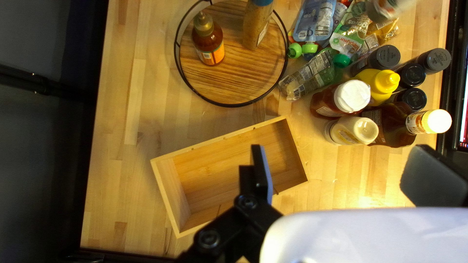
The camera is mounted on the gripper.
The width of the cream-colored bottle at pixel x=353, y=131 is 5.5 centimeters.
